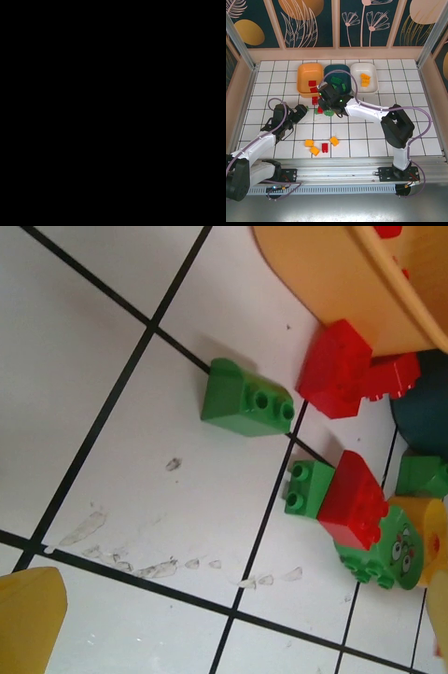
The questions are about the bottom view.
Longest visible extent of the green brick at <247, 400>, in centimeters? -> Around 4.3 cm, longest side.
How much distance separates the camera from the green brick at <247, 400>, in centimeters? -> It's about 15.5 cm away.
